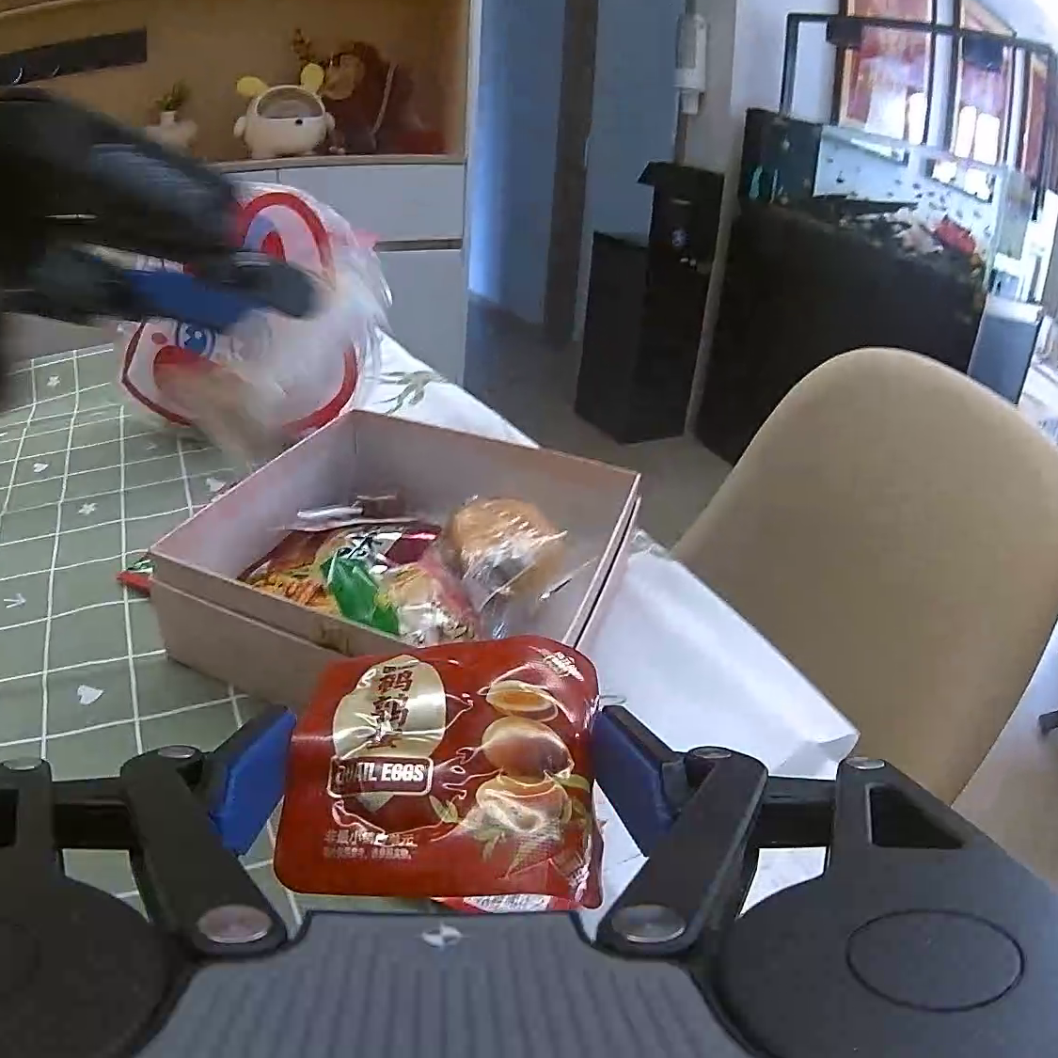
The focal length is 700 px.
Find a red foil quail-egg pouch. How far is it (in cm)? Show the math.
Location: (440, 771)
Edge pixels: (288, 759), (592, 772)
Span in pixels = √((592 − 288)² + (772 − 759)²) = 304 px
Real span ≈ 5.6 cm
Depth = focal length × real span / span in pixels = 700 × 5.6 / 304 = 12.9 cm
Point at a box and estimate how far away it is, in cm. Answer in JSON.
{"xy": [231, 631], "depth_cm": 31.0}
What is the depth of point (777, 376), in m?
2.051
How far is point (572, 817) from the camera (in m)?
0.116
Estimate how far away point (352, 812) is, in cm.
11.8
